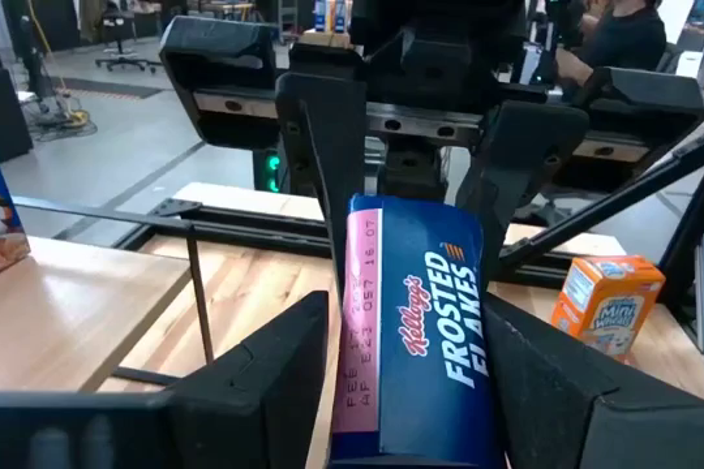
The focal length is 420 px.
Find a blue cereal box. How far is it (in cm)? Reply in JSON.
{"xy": [413, 409], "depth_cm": 8.3}
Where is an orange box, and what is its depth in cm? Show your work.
Location: (605, 301)
Opposite edges: (567, 277), (645, 316)
Apparent size = √((645 − 567)² + (316 − 277)²) = 87 px
Actual size ≈ 8.7 cm
Distance from the camera = focal length × actual size ÷ apparent size = 420 × 8.7 ÷ 87 = 42.0 cm
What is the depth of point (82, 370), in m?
0.228
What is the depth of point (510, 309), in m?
0.092
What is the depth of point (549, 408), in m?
0.069
